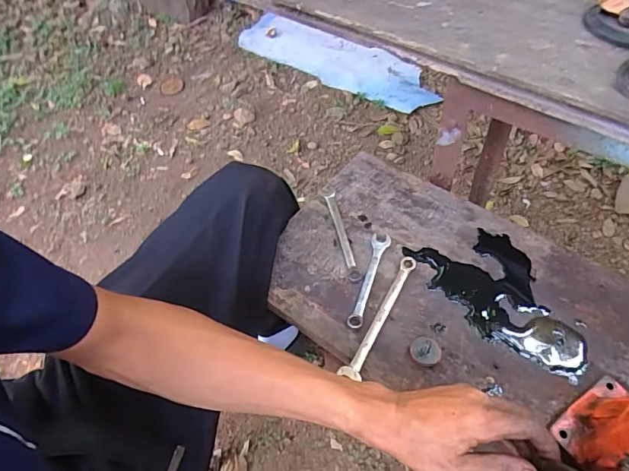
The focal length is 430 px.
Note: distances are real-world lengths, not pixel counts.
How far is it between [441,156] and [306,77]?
1.042m

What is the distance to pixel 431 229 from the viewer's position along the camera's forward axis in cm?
57.9

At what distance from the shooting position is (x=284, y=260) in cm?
56.6

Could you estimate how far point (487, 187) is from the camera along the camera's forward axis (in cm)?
96.8

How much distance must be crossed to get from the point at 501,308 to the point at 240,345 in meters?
0.318

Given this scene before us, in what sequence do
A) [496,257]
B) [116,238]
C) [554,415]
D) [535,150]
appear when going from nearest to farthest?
[554,415], [496,257], [116,238], [535,150]

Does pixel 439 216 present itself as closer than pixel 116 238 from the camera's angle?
Yes

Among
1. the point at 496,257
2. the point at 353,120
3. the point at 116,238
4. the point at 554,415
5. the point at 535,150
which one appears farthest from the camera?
the point at 353,120

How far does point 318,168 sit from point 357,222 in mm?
720

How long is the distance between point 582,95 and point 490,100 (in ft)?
0.322

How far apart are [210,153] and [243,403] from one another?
3.457 feet

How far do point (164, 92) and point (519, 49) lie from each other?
1.316 metres

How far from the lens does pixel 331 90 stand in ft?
4.928

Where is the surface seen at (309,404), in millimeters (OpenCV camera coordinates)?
(-4, 141, 359)

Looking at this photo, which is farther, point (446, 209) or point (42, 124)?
point (42, 124)

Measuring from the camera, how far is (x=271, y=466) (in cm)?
81.0

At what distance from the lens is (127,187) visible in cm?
124.1

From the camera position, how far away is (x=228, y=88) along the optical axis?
1.482m

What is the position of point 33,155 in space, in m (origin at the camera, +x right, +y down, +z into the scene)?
(-0.816, -0.234, 1.309)

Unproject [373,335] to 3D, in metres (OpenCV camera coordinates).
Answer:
(0.070, 0.116, 0.495)

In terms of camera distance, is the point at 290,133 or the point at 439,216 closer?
the point at 439,216

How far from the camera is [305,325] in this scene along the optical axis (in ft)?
1.685

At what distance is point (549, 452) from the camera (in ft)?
1.054
